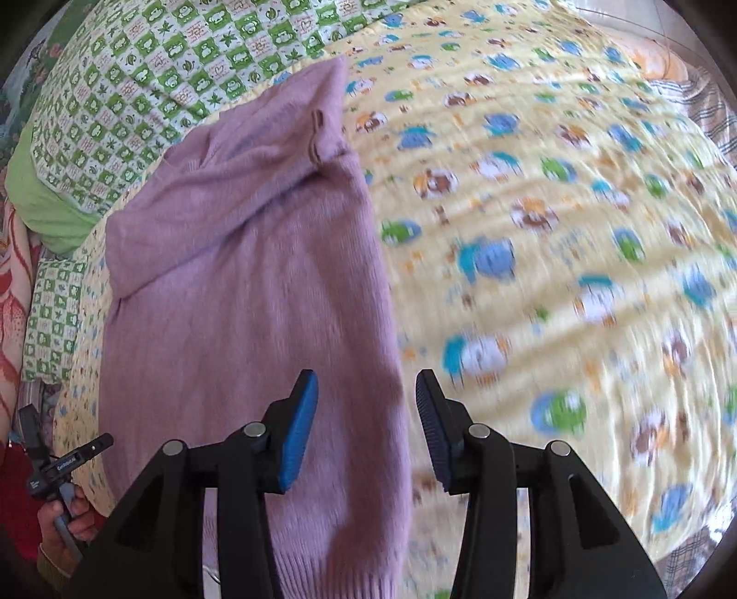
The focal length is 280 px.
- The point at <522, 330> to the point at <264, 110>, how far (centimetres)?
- 37.2 centimetres
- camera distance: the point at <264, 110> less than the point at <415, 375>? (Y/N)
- N
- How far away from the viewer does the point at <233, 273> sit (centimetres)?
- 25.3 centimetres
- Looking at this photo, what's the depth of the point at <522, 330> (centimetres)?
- 13.6 centimetres
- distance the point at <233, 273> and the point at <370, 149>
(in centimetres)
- 17.7 centimetres
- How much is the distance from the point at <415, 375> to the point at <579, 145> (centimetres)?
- 22.7 centimetres
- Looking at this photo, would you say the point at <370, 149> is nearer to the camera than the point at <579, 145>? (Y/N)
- N
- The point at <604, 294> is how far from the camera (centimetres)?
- 12.0 centimetres
